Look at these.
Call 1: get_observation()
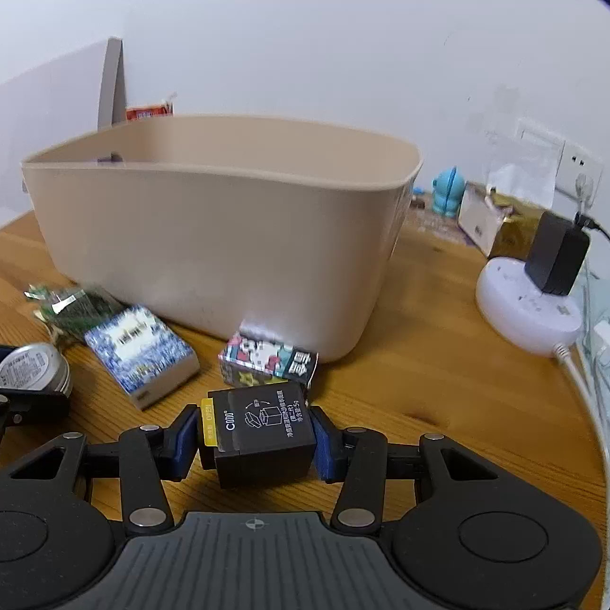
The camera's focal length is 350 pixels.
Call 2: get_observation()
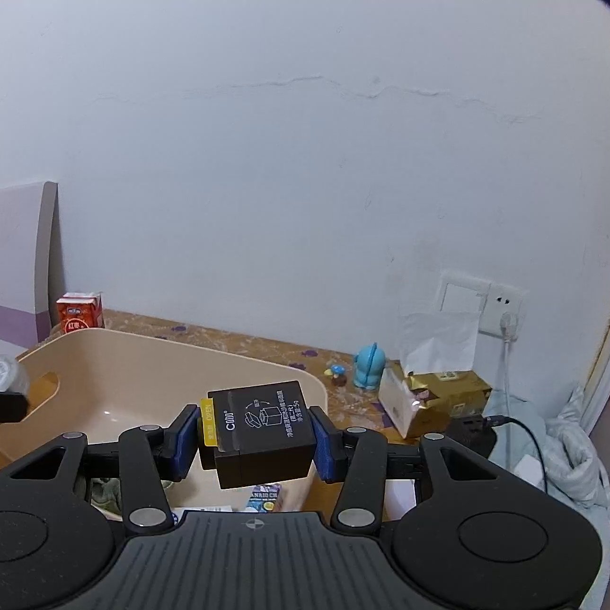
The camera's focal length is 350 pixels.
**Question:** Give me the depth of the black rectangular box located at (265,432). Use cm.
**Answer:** 11.4 cm

